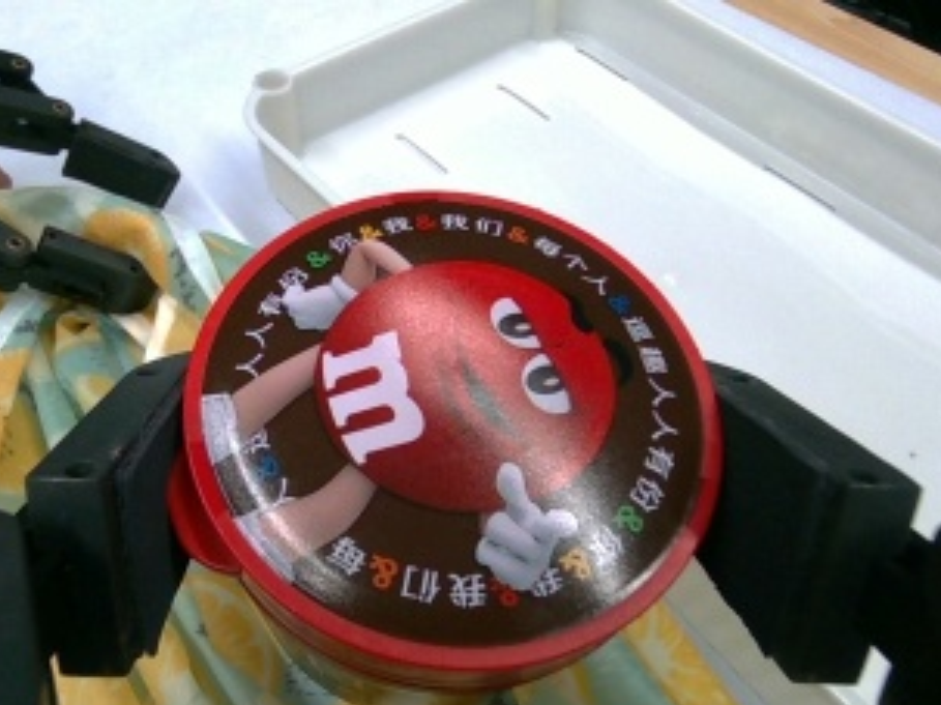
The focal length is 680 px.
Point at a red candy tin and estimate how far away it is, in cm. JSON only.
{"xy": [448, 423], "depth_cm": 8.5}
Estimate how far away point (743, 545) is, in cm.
8.3
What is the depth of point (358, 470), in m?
0.08
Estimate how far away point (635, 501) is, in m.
0.08
